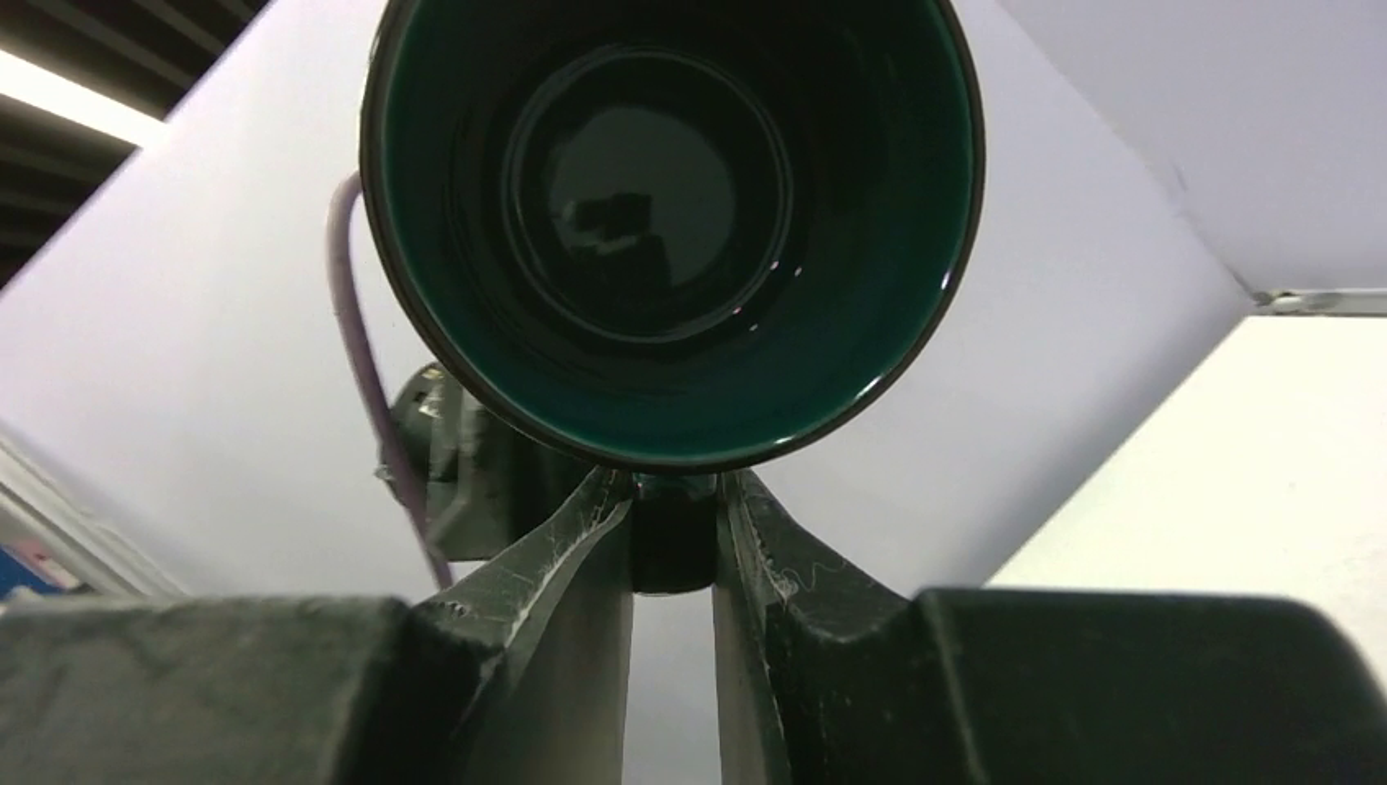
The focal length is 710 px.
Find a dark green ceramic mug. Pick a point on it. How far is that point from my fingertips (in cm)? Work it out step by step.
Where the fingertips would meet: pixel (673, 478), depth ≈ 14.9 cm
Dark green ceramic mug: pixel (671, 175), depth ≈ 14.9 cm
Ahead = object depth - fingertip depth = 14.9 - 14.9 = 0.0 cm
Right of the fingertips ≈ -0.1 cm
Down from the fingertips ≈ -6.4 cm
Distance = √(ahead² + right² + down²) = √(0.0² + (-0.1)² + (-6.4)²) = 6.4 cm
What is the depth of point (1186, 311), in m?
0.794
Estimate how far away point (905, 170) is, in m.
0.126
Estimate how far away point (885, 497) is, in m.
0.787
